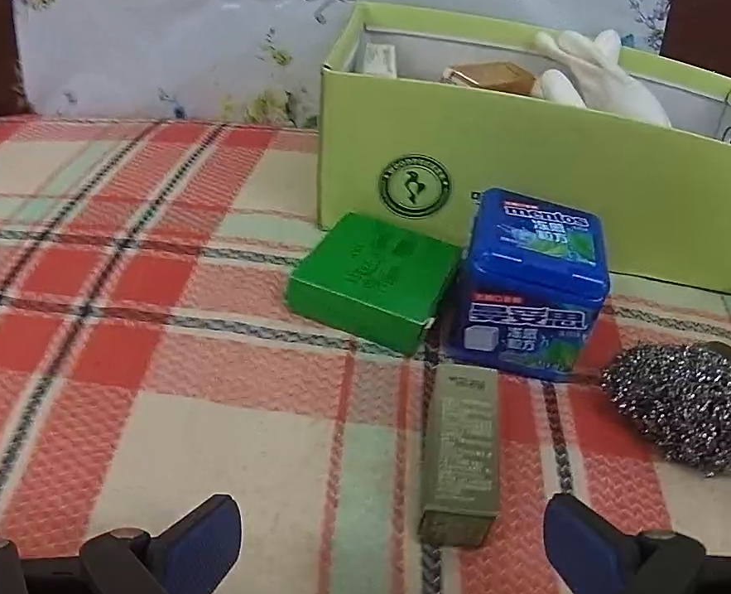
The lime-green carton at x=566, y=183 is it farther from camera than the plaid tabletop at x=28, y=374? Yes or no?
yes
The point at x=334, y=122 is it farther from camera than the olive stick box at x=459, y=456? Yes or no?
yes
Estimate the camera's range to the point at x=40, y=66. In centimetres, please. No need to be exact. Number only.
42
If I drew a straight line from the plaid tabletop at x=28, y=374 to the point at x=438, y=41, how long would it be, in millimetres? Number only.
324
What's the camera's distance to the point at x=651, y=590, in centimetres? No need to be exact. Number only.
7
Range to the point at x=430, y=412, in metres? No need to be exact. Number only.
0.21
